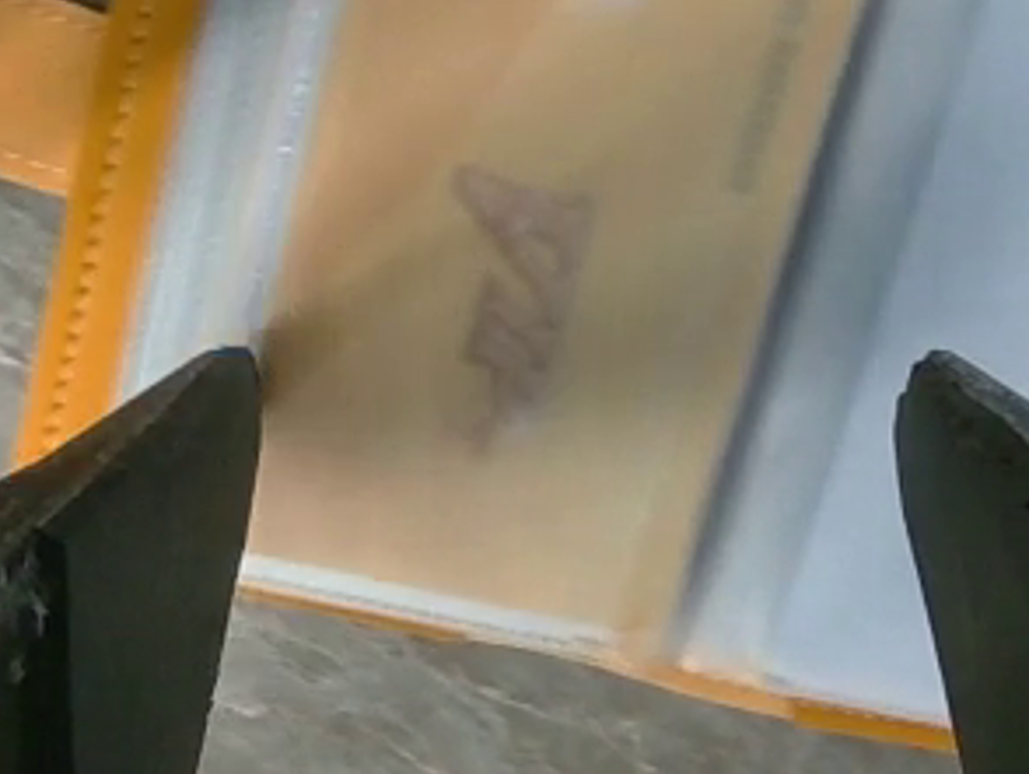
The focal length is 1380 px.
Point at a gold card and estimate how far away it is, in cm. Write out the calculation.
Position in the image: (579, 85)
Opposite edges: (301, 177), (770, 293)
Size in pixels = sqrt((770 - 301)**2 + (293 - 177)**2) = 483 px
Real size ~ 5.6 cm
Depth = focal length * real size / size in pixels = 1380 * 5.6 / 483 = 16.0 cm
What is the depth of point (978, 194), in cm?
16.8
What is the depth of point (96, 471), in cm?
10.7
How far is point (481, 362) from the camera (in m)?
0.16
